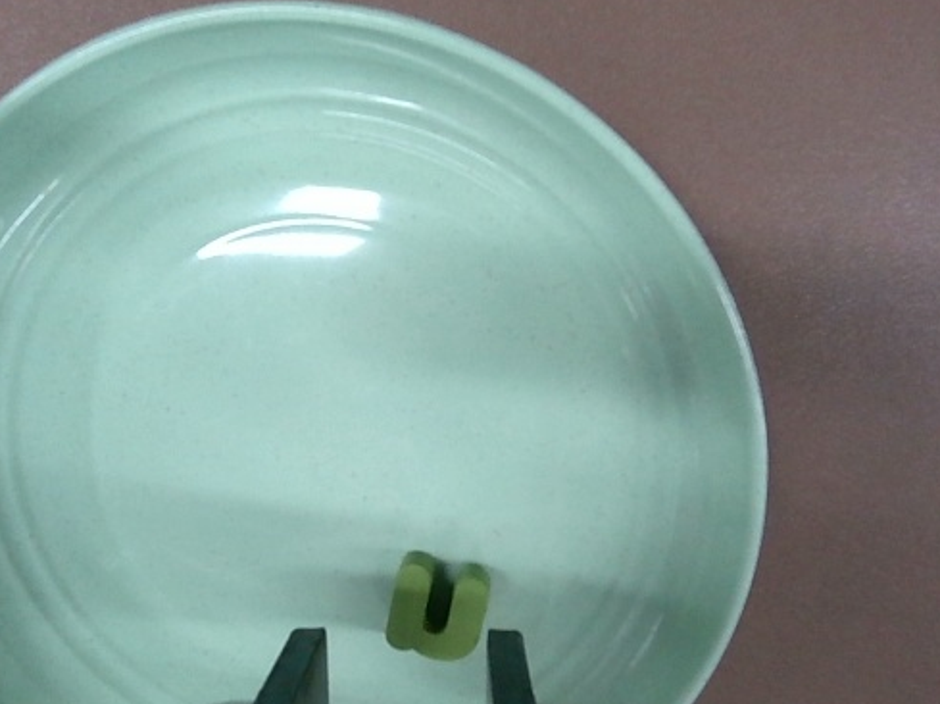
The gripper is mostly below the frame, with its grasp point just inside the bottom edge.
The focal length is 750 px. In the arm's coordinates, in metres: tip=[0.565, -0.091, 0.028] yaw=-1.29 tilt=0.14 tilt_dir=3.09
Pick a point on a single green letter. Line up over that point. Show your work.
Single green letter: pixel (437, 604)
Going straight down, the gripper lands at: (412, 649)
Error right in the picture ≈ 0.006 m
Error up in the picture ≈ 0.010 m
Picture right, in the arm's axes = (cos(yaw), sin(yaw)) = (cos(-1.29), sin(-1.29)) = (0.277, -0.961)
Picture up, in the arm's axes = (-sin(yaw), cos(yaw)) = (0.961, 0.277)
Move = error right · picture right + error up · picture up = 0.006 · (0.277, -0.961) + 0.010 · (0.961, 0.277) = (0.011, -0.003) m
Goal = tip + move = (0.565, -0.091) + (0.011, -0.003) = (0.576, -0.094) m
Length of the move = √(0.011² + (-0.003)²) = 0.011 m
Lined up already (within 0.02 m)? 0.011 < 0.02, so yes
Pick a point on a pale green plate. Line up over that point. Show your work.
Pale green plate: pixel (60, 237)
Going straight down, the gripper lands at: (412, 649)
Error right in the picture ≈ -0.077 m
Error up in the picture ≈ 0.101 m
Picture right, in the arm's axes = (cos(yaw), sin(yaw)) = (cos(-1.29), sin(-1.29)) = (0.277, -0.961)
Picture up, in the arm's axes = (-sin(yaw), cos(yaw)) = (0.961, 0.277)
Move = error right · picture right + error up · picture up = -0.077 · (0.277, -0.961) + 0.101 · (0.961, 0.277) = (0.076, 0.102) m
Goal = tip + move = (0.565, -0.091) + (0.076, 0.102) = (0.641, 0.011) m
Length of the move = √(0.076² + 0.102²) = 0.127 m
Lined up already (within 0.02 m)? 0.127 ≥ 0.02, so no
